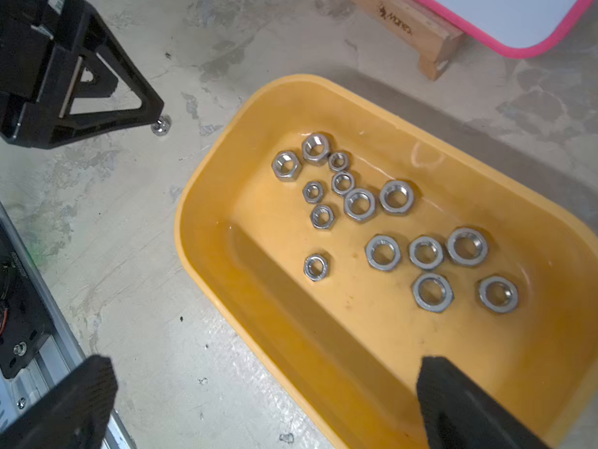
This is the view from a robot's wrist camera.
sideways move needed to align with the nut at column 285, row 165 (mm)?
=> 16 mm to the right
What's the approach-axis offset to the nut at column 285, row 165 from the fingertips (mm)?
=> 218 mm
